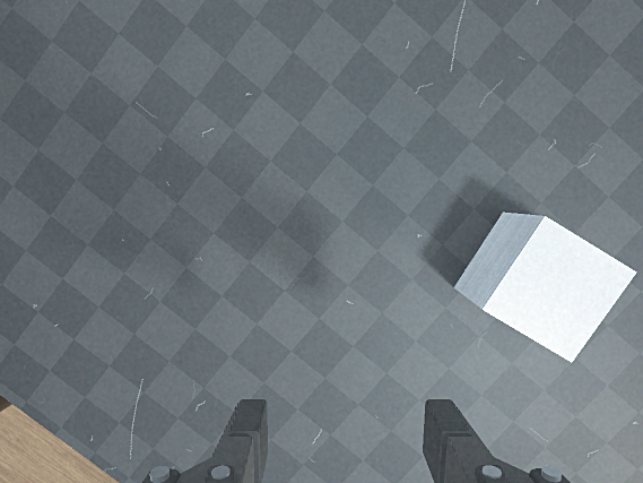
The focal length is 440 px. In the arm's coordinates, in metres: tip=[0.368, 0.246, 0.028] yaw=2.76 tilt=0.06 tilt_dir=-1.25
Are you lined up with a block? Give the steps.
Block: at (544, 282)
Where the gripper would land: (341, 334)
Gap right in the picture ≈ 0.089 m
Gap up in the picture ≈ 0.040 m
Picture right, in the arm's axes = (cos(yaw), sin(yaw)) = (cos(2.76), sin(2.76)) = (-0.928, 0.372)
Picture up, in the arm's axes = (-sin(yaw), cos(yaw)) = (-0.372, -0.928)
Move = gap right × picture right + gap up × picture up = 0.089 × (-0.928, 0.372) + 0.040 × (-0.372, -0.928) = (-0.097, -0.004) m
Goal = tip + move = (0.368, 0.246) + (-0.097, -0.004) = (0.271, 0.242) m
Distance to move = √((-0.097)² + (-0.004)²) = 0.097 m
Lined up (within 0.02 m)? 0.097 ≥ 0.02, so no
